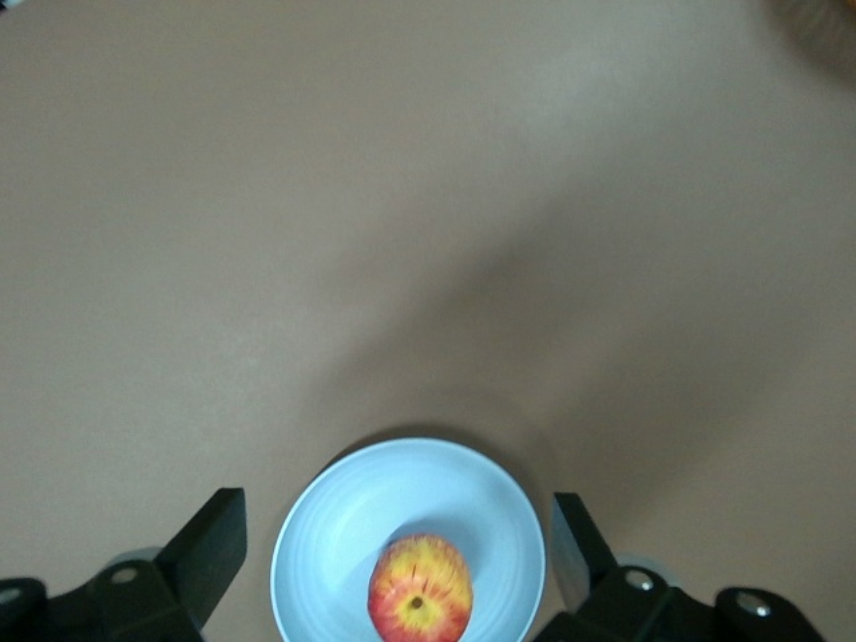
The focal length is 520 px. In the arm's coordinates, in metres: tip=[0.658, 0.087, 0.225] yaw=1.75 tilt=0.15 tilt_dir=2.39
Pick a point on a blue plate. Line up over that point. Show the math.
Blue plate: at (396, 488)
Where the gripper would land: (382, 410)
Error right in the image ≈ 0.009 m
Error up in the image ≈ -0.059 m
Image right, in the arm's axes = (cos(yaw), sin(yaw)) = (cos(1.75), sin(1.75)) = (-0.178, 0.984)
Image up, in the arm's axes = (-sin(yaw), cos(yaw)) = (-0.984, -0.178)
Move = error right * image right + error up * image up = 0.009 * (-0.178, 0.984) + (-0.059) * (-0.984, -0.178) = (0.056, 0.019) m
Goal = tip + move = (0.658, 0.087) + (0.056, 0.019) = (0.714, 0.106) m
Length of the move = sqrt(0.056^2 + 0.019^2) = 0.059 m
Lined up before the move (within 0.02 m)? 0.059 >= 0.02, so no
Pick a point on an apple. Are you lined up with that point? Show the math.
Apple: at (420, 585)
Where the gripper would land: (382, 410)
Error right in the image ≈ 0.021 m
Error up in the image ≈ -0.107 m
Image right, in the arm's axes = (cos(yaw), sin(yaw)) = (cos(1.75), sin(1.75)) = (-0.178, 0.984)
Image up, in the arm's axes = (-sin(yaw), cos(yaw)) = (-0.984, -0.178)
Move = error right * image right + error up * image up = 0.021 * (-0.178, 0.984) + (-0.107) * (-0.984, -0.178) = (0.102, 0.040) m
Goal = tip + move = (0.658, 0.087) + (0.102, 0.040) = (0.760, 0.127) m
Length of the move = sqrt(0.102^2 + 0.040^2) = 0.110 m
Lined up (within 0.02 m)? 0.110 >= 0.02, so no
